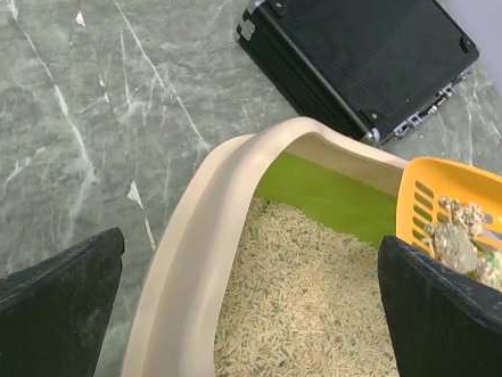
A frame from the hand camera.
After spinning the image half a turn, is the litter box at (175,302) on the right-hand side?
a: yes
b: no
a

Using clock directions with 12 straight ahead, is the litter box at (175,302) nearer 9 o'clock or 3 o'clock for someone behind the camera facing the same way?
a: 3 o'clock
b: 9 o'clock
b

